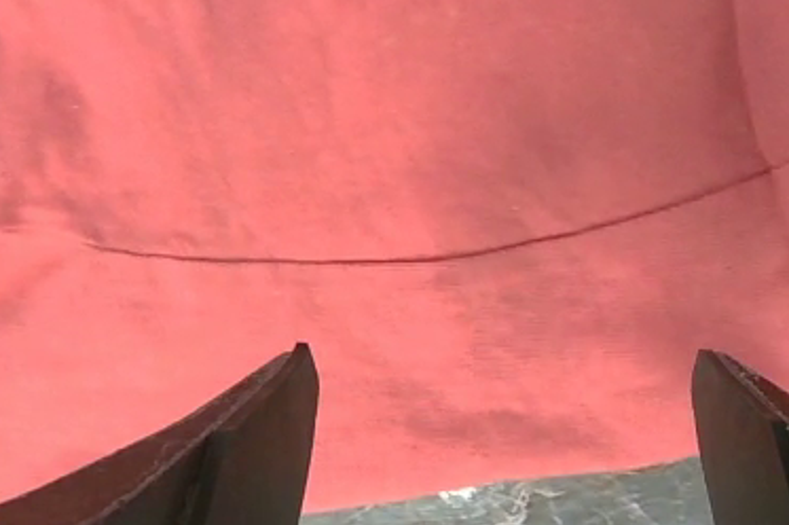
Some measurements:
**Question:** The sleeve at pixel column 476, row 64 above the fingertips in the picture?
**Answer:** Yes.

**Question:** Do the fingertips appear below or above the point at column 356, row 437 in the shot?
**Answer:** Above.

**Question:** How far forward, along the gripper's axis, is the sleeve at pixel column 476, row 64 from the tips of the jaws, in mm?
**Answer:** 72 mm.

